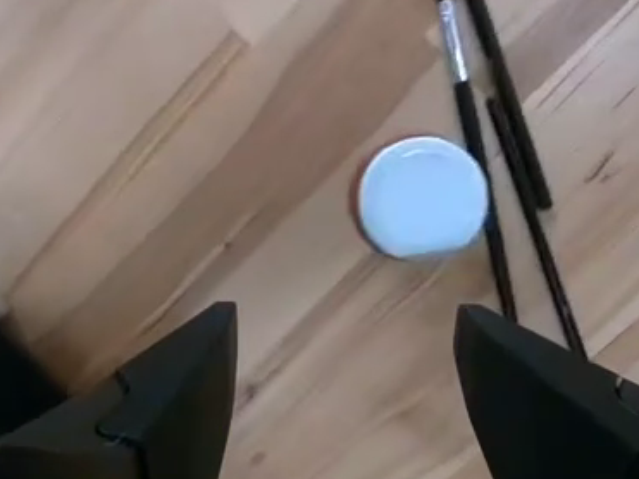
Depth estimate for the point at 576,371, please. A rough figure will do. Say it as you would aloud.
seventy-seven millimetres
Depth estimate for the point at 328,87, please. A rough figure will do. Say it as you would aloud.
two hundred fourteen millimetres
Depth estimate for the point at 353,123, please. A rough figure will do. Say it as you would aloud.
two hundred fifteen millimetres
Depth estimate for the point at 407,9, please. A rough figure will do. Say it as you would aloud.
two hundred ten millimetres
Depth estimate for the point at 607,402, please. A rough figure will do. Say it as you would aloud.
sixty-eight millimetres
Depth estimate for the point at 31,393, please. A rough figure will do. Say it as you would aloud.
two hundred thirteen millimetres
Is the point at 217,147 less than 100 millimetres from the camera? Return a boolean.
false
